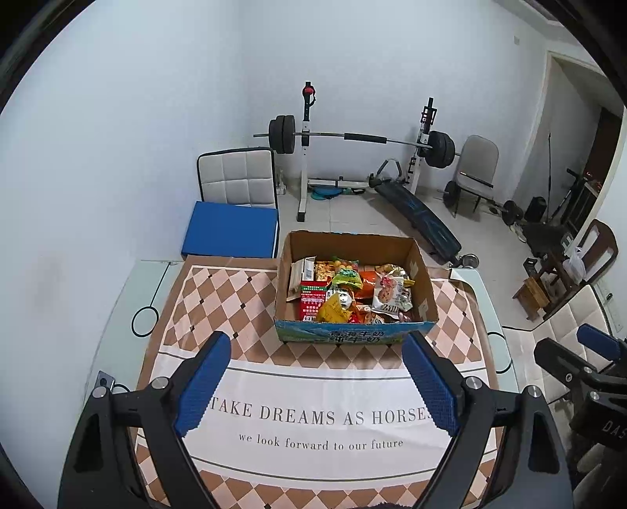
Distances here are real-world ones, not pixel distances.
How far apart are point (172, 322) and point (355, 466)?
539 millimetres

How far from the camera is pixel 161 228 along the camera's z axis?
811 millimetres

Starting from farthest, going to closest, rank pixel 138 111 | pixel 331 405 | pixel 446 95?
1. pixel 446 95
2. pixel 138 111
3. pixel 331 405

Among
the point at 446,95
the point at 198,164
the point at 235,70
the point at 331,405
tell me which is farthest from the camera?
the point at 446,95

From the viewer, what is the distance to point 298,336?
481 mm

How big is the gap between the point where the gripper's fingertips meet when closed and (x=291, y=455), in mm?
392

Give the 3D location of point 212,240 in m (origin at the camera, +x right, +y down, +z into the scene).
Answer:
(-0.455, -0.112, 1.020)

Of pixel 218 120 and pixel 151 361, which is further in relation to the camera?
pixel 218 120

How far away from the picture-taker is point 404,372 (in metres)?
0.464

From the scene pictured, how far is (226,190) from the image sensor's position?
1142 millimetres

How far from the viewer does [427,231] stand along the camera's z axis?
66.47 inches

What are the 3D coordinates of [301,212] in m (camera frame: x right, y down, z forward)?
(-0.105, -0.445, 1.992)

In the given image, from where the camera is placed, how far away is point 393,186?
2006 millimetres

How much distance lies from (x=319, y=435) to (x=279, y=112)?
2.160 meters

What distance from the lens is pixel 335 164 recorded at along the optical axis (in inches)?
82.92

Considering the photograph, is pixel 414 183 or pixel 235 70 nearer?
pixel 235 70

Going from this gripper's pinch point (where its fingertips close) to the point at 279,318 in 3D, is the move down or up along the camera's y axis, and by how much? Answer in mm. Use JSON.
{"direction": "down", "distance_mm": 75}

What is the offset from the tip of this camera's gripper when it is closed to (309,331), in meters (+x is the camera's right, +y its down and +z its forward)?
(-0.009, 0.094, 0.330)

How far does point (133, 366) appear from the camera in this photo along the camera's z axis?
1.429 ft

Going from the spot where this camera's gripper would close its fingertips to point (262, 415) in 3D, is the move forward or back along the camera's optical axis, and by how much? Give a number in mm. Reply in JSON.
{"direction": "forward", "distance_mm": 272}

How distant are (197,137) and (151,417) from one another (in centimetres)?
126.5

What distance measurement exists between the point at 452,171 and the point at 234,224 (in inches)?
87.70

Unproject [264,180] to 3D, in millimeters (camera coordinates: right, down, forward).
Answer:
(-245, -419, 1126)

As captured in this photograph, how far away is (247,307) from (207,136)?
1.045 metres

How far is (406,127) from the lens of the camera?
1.784 metres

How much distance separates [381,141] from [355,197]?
2.197 ft

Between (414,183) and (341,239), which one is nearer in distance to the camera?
(341,239)
